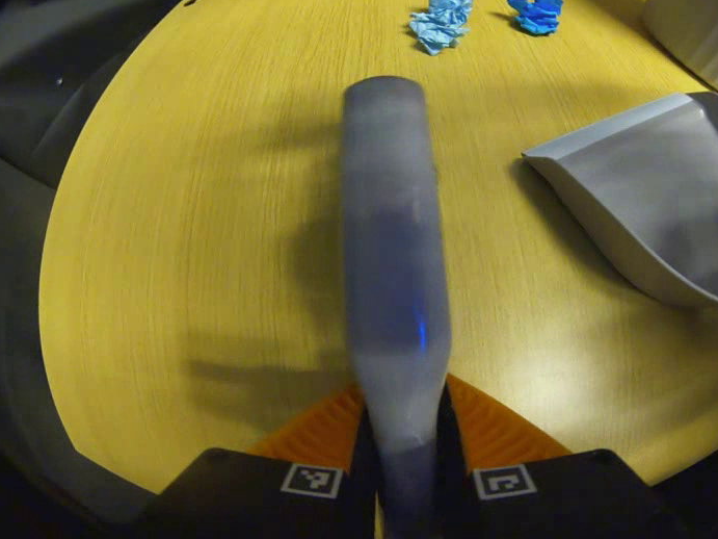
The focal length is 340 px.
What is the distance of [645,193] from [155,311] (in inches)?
12.22

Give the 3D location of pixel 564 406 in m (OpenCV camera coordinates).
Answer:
(0.101, 0.084, 0.134)

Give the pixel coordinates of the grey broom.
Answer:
(387, 209)

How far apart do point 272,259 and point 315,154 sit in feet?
0.229

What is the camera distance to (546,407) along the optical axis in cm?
13.6

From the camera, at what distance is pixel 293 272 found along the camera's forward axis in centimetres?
16.5

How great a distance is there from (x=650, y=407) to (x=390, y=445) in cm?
15.7

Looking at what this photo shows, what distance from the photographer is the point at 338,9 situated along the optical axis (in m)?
0.205

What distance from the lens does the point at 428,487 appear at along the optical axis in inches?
3.62

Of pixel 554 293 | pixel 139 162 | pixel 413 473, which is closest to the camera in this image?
pixel 413 473

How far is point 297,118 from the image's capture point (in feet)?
0.604

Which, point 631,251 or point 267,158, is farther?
point 267,158

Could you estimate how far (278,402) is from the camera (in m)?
0.156

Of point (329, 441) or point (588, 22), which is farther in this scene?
point (588, 22)

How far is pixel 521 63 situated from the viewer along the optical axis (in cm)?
16.8

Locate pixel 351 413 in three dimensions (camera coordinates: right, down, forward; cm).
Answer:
(-0.5, 6.1, 11.4)

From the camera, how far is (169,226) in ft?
0.614

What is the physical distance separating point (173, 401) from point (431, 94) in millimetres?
268
